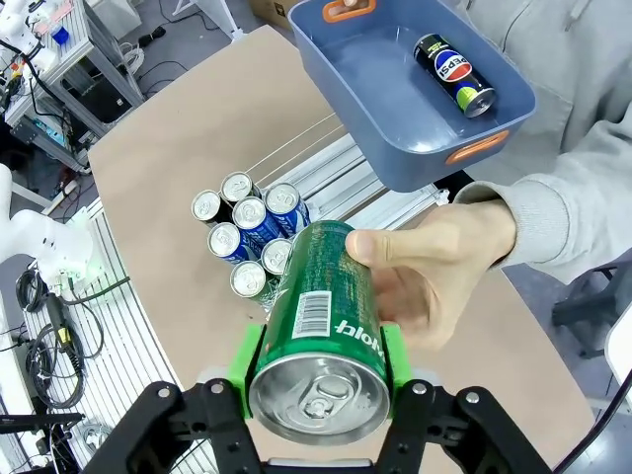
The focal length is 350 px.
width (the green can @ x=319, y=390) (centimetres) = 4
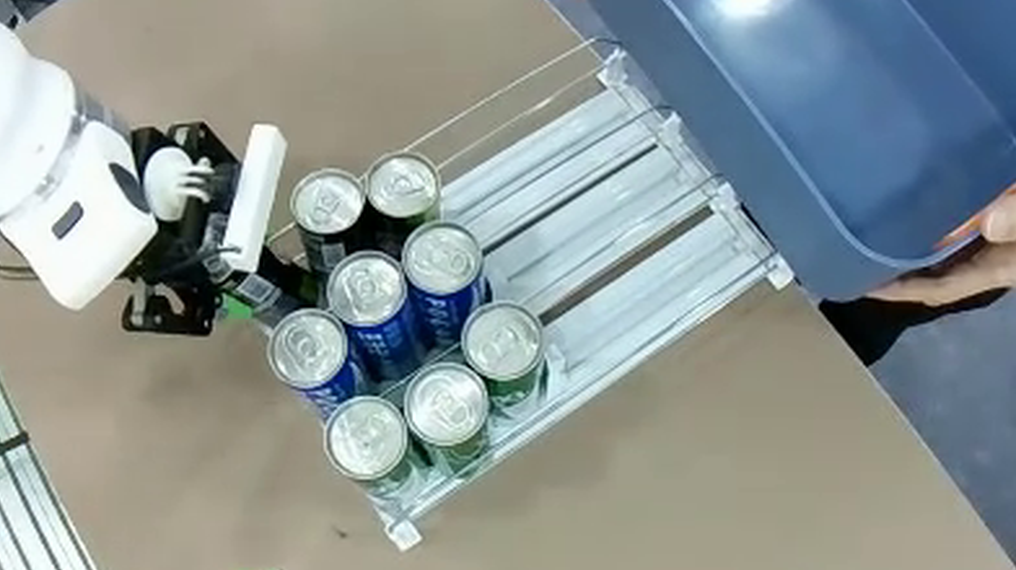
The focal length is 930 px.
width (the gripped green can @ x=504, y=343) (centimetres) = 5
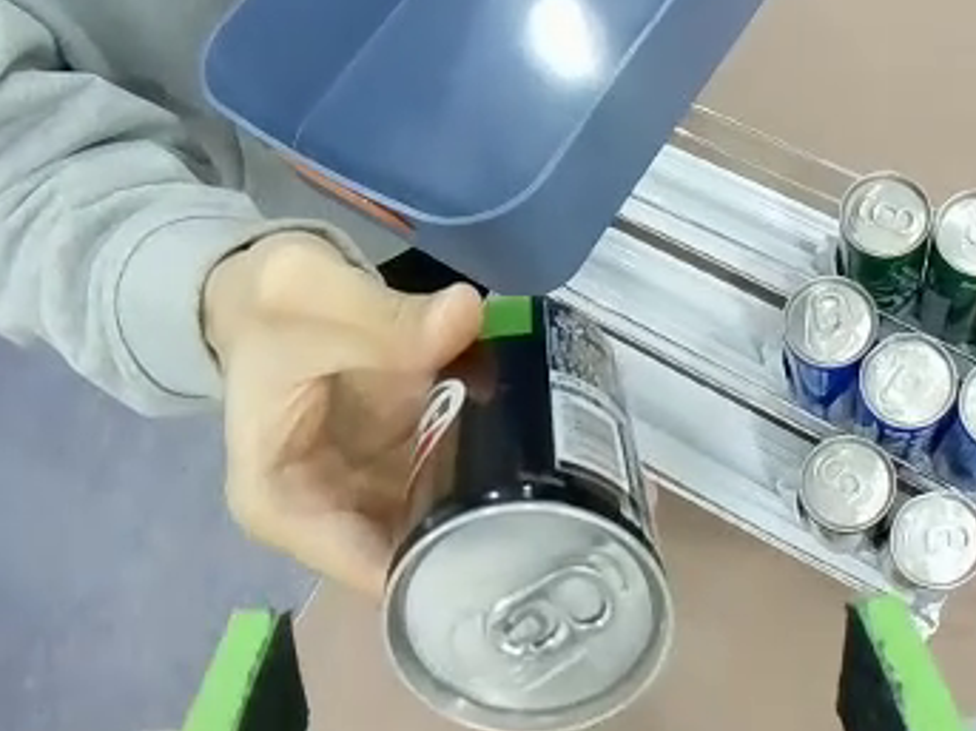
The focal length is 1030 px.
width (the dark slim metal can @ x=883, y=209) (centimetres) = 5
